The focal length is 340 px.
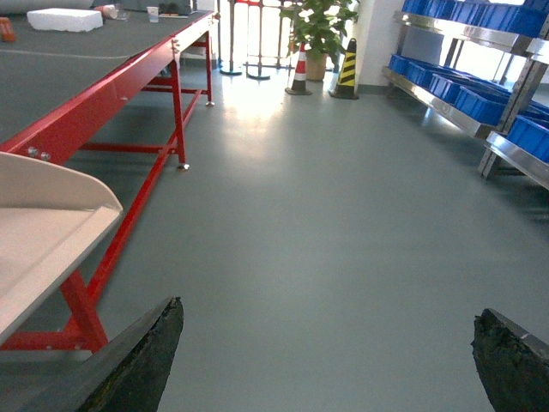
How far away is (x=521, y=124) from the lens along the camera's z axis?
2.002 meters

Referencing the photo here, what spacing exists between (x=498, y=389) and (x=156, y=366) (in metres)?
0.087

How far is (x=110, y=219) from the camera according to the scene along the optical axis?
305 millimetres

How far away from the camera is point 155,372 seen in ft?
0.282

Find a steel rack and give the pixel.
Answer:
[460,118]

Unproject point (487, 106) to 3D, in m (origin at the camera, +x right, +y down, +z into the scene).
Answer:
(1.400, -0.713, 2.309)

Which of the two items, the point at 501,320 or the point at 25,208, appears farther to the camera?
the point at 25,208

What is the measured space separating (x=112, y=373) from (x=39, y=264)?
0.772ft

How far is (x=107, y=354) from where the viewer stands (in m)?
0.075

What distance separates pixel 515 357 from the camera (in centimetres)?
7.9

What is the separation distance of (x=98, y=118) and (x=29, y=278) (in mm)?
844

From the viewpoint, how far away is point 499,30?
2.154 meters

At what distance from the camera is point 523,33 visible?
209.6cm

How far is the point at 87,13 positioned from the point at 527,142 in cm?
244.9

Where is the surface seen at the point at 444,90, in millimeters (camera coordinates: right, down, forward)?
(1321, -980, 2751)

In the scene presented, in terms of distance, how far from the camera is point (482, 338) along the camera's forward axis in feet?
0.308
